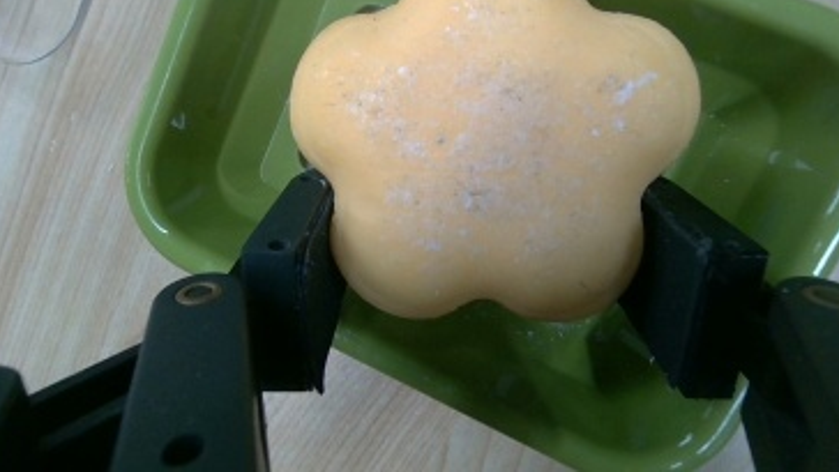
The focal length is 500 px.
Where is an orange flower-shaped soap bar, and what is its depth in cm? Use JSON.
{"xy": [496, 100], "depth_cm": 6.2}
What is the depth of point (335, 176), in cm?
6.8
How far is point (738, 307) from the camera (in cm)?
6.4
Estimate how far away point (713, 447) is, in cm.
8.8
